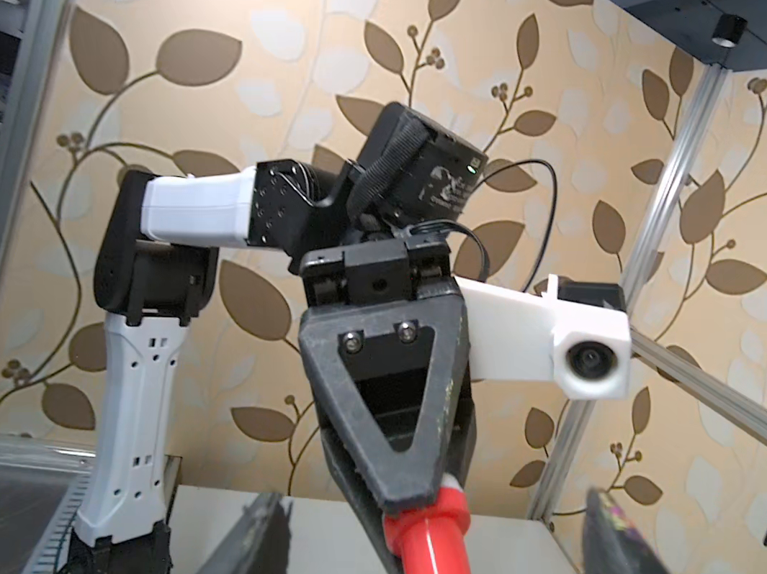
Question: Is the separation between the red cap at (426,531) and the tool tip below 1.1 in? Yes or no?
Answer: No

